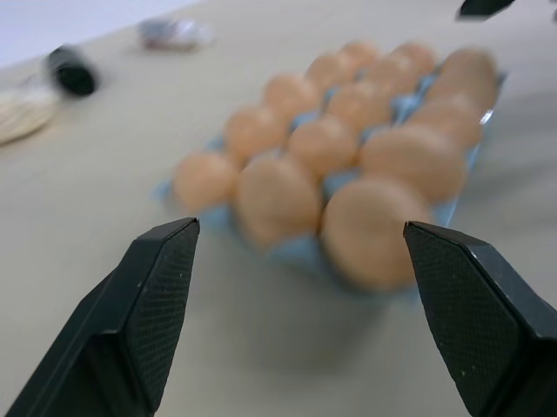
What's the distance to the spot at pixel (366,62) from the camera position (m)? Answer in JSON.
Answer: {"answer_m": 0.239}
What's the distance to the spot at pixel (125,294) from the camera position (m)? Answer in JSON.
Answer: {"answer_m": 0.062}
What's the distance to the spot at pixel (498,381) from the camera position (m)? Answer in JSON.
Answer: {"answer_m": 0.061}
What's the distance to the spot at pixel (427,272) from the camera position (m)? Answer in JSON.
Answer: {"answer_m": 0.088}
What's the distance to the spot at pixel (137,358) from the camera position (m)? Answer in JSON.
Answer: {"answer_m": 0.060}
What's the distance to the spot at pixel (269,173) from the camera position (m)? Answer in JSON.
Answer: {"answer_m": 0.147}
